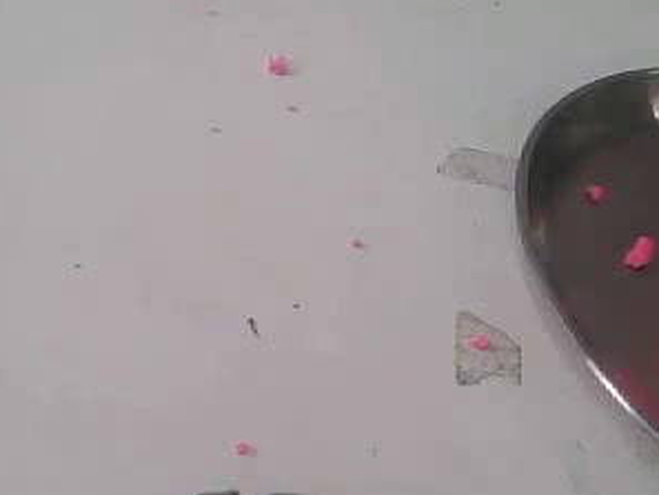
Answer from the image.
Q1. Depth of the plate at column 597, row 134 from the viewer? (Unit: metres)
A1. approx. 0.430 m

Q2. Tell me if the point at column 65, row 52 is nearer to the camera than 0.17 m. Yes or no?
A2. no

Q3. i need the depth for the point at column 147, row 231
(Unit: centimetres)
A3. approx. 33.5 cm

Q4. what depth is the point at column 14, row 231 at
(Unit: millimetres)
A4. approx. 321 mm

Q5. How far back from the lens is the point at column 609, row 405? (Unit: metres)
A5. approx. 0.332 m

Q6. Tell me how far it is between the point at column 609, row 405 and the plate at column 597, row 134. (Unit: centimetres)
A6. approx. 13.4 cm

